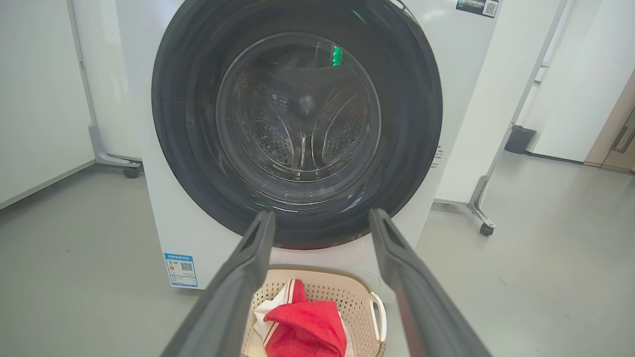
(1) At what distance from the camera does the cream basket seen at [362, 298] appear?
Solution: 492 mm
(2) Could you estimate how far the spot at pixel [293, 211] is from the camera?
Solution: 473 mm
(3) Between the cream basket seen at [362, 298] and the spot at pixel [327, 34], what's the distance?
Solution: 483 mm
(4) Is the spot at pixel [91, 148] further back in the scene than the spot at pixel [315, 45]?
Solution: Yep
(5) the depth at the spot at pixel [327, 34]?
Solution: 363 mm
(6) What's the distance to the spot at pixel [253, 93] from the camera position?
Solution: 423 mm
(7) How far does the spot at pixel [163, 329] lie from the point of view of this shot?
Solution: 482 mm
